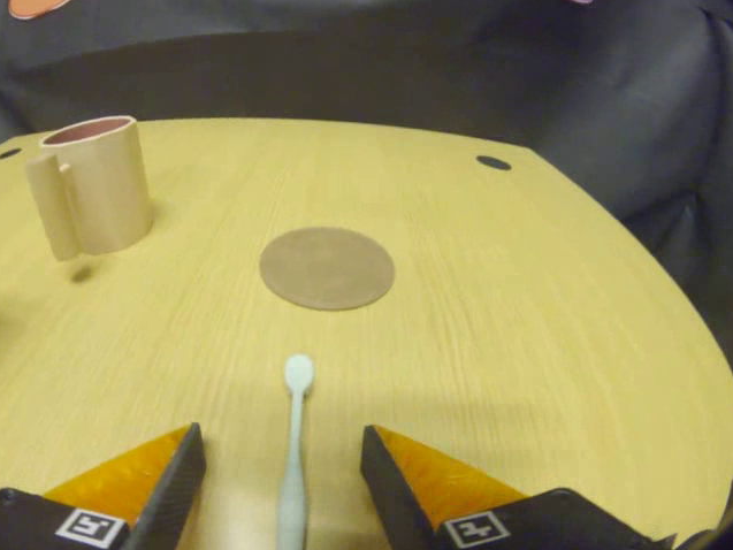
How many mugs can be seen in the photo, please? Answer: One mug
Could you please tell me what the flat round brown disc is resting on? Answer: The flat round brown disc is resting on the light wooden table.
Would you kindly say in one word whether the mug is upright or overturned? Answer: Upright
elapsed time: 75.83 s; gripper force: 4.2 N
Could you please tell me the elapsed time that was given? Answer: 75.83 s
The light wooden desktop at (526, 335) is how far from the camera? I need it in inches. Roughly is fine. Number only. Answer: 9
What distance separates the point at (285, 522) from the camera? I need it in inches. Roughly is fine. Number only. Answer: 4
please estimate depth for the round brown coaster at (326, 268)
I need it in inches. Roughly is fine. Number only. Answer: 10
